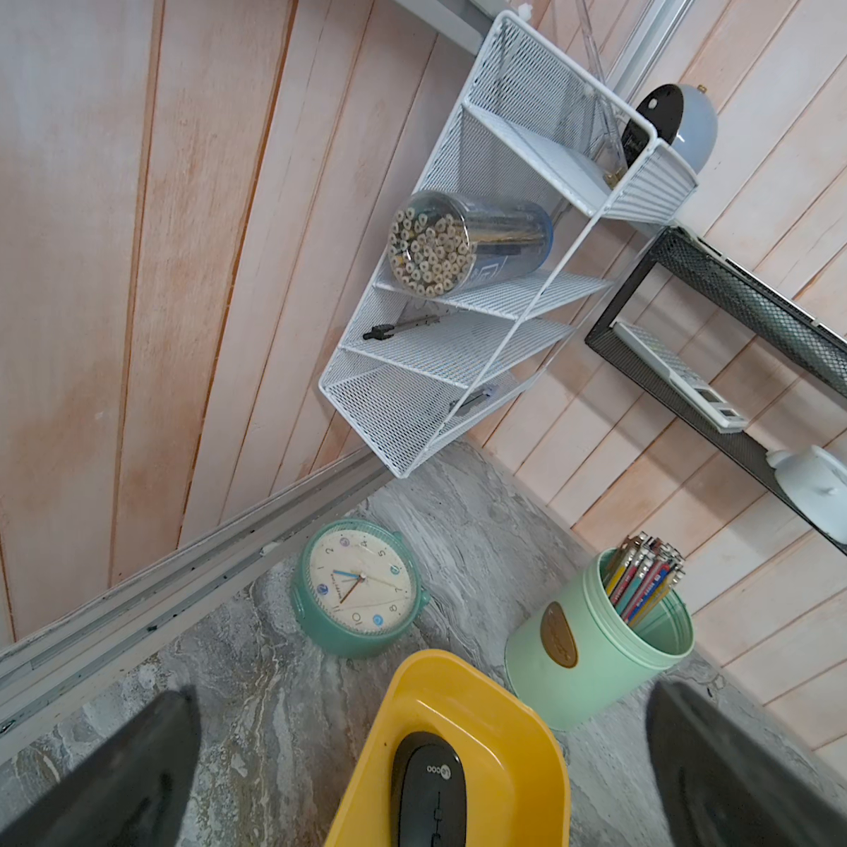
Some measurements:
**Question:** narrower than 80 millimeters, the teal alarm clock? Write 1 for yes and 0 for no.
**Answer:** 0

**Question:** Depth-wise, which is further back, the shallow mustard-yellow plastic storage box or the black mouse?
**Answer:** The shallow mustard-yellow plastic storage box.

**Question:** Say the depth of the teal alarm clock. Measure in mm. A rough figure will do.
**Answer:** Roughly 442 millimeters.

